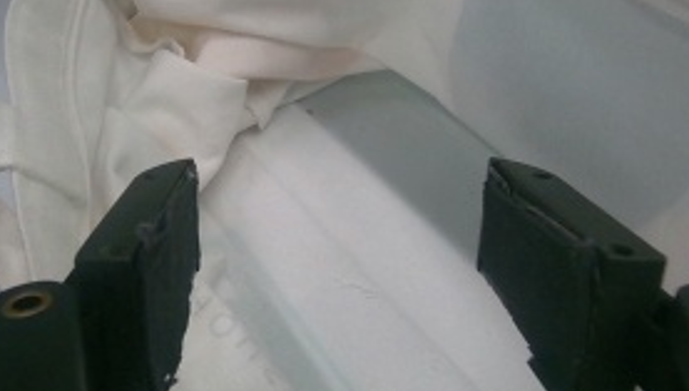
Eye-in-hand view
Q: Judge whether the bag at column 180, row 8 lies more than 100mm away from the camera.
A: yes
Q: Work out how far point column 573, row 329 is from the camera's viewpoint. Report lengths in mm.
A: Its depth is about 79mm.
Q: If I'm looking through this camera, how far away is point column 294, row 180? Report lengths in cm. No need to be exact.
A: Looks like 24cm.
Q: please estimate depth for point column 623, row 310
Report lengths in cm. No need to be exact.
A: Estimated at 7cm.
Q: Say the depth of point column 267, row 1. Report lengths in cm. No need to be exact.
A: Approximately 22cm.
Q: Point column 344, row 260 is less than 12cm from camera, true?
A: no
